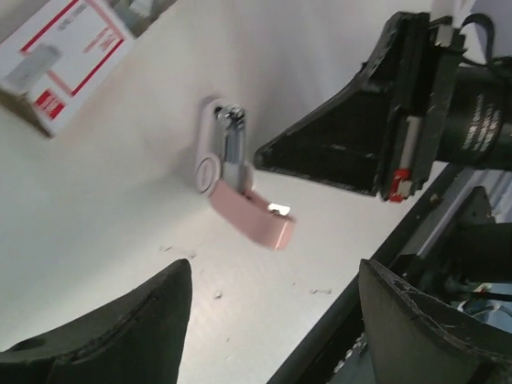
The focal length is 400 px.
Prompt: In this image, is the box at pixel (44,71) less than 7 centimetres from the tips of the fingers? Reply YES or NO.
Response: NO

Prompt: In this image, is the pink stapler less than 9 centimetres from the tips of the fingers? Reply YES or NO.
Response: YES

